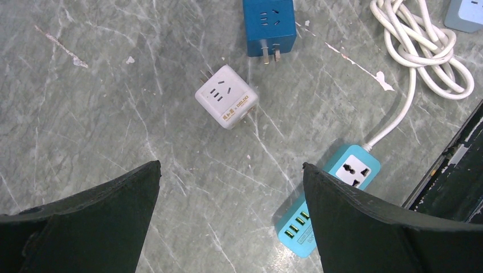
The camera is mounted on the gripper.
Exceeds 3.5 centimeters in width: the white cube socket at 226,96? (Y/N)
Y
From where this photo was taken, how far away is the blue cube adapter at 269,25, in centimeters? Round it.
29 centimeters
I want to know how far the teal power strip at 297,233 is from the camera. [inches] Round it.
12 inches
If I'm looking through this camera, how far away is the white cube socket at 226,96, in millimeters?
291 millimeters
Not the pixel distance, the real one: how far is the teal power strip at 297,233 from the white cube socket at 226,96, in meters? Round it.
0.19 meters
